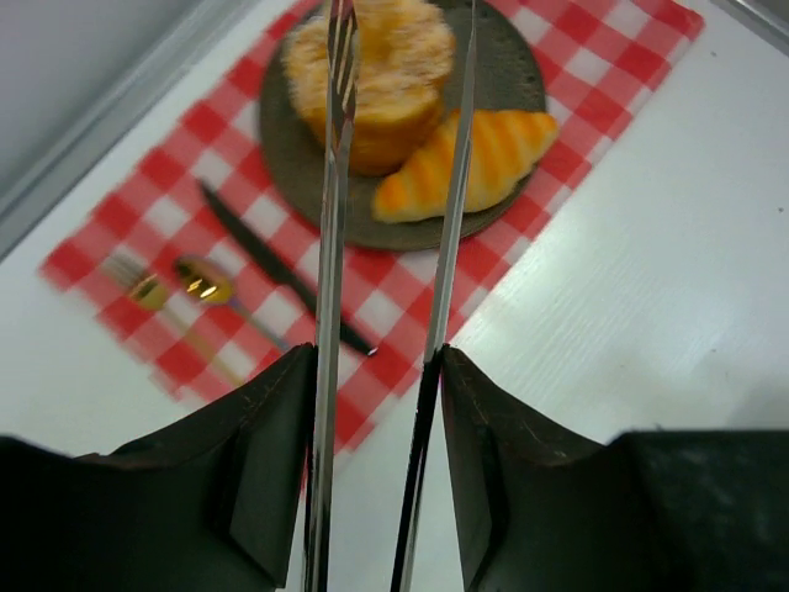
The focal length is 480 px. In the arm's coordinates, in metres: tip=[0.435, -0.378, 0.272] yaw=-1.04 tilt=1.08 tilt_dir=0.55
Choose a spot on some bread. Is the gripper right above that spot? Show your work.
Bread: at (511, 141)
Where the gripper would land: (403, 382)
Offset right in the image ≈ 0.085 m
Offset up in the image ≈ 0.174 m
Image right, in the arm's axes = (cos(yaw), sin(yaw)) = (cos(-1.04), sin(-1.04)) = (0.506, -0.862)
Image up, in the arm's axes = (-sin(yaw), cos(yaw)) = (0.862, 0.506)
Move = offset right * image right + offset up * image up = 0.085 * (0.506, -0.862) + 0.174 * (0.862, 0.506) = (0.193, 0.015) m
New position = tip + move = (0.435, -0.378) + (0.193, 0.015) = (0.628, -0.363) m
Distance to move = sqrt(0.193^2 + 0.015^2) = 0.194 m
Lined up (within 0.02 m)? 0.194 >= 0.02, so no
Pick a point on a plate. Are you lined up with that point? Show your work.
Plate: at (508, 73)
Where the gripper would land: (403, 382)
Offset right in the image ≈ 0.094 m
Offset up in the image ≈ 0.255 m
Image right, in the arm's axes = (cos(yaw), sin(yaw)) = (cos(-1.04), sin(-1.04)) = (0.506, -0.862)
Image up, in the arm's axes = (-sin(yaw), cos(yaw)) = (0.862, 0.506)
Move = offset right * image right + offset up * image up = 0.094 * (0.506, -0.862) + 0.255 * (0.862, 0.506) = (0.267, 0.048) m
New position = tip + move = (0.435, -0.378) + (0.267, 0.048) = (0.702, -0.330) m
Distance to move = sqrt(0.267^2 + 0.048^2) = 0.271 m
Lined up (within 0.02 m)? 0.271 >= 0.02, so no
